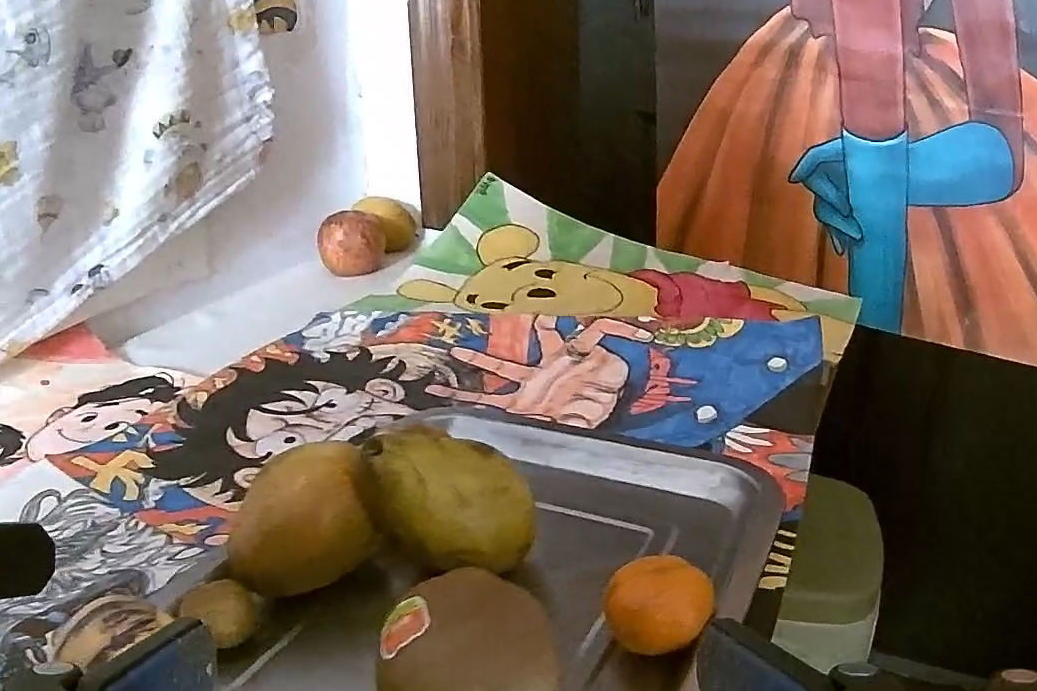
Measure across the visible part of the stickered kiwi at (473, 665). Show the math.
True size ~ 5.2 cm
Endpoints: (376, 665), (560, 665)
Apparent size = 560 - 376 = 184 px
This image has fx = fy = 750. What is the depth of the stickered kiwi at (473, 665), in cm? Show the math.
Distance from the camera = focal length * true size / apparent size = 750 * 5.2 / 184 = 21.2 cm
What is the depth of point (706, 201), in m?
0.790
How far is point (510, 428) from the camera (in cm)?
38.4
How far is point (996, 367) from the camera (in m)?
0.673
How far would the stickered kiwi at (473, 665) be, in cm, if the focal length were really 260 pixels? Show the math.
Distance from the camera = focal length * true size / apparent size = 260 * 5.2 / 184 = 7.3 cm
